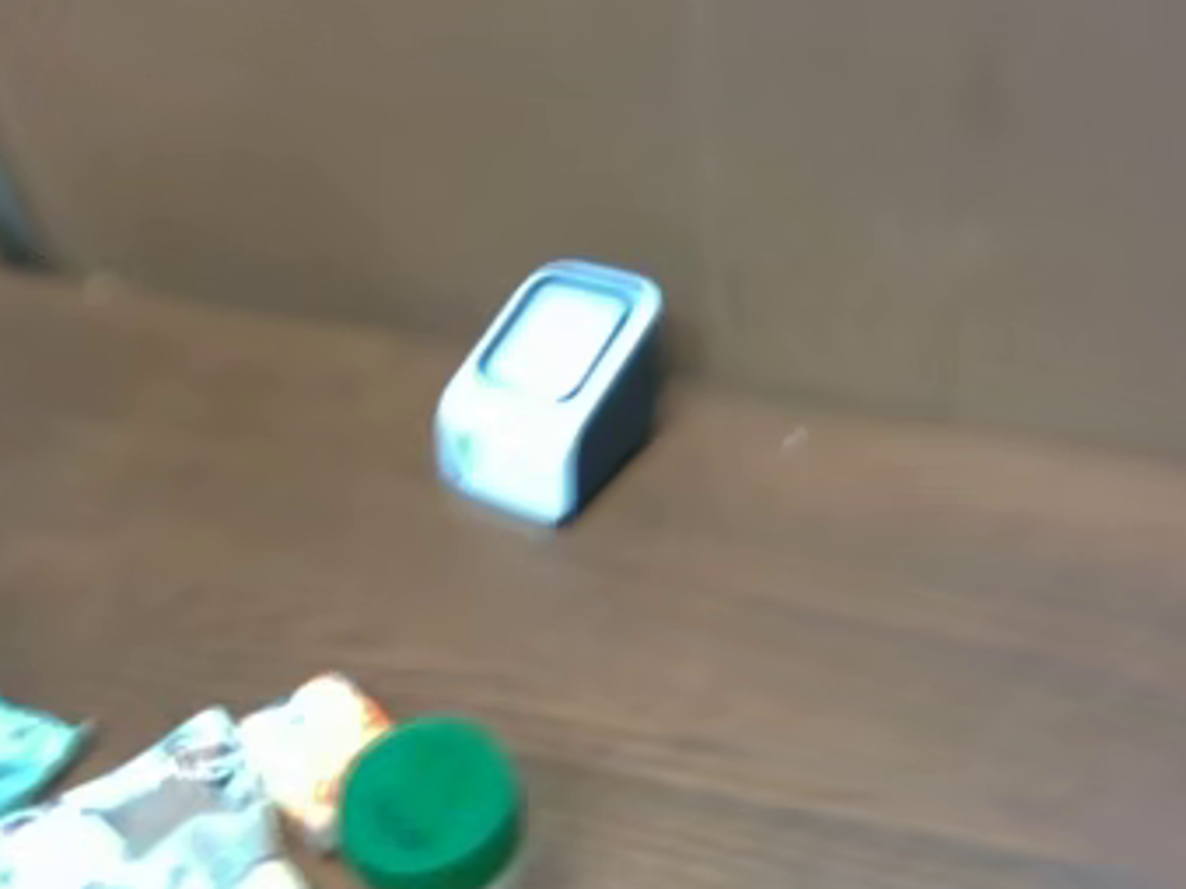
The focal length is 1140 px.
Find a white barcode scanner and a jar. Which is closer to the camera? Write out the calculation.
White barcode scanner: at (547, 397), depth ~ 60.2 cm
Jar: at (432, 789), depth ~ 39.9 cm
Comparison: 39.9 < 60.2
Closer to the camera: jar
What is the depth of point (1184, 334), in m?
0.540
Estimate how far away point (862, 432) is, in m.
0.639
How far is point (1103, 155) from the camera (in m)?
0.509
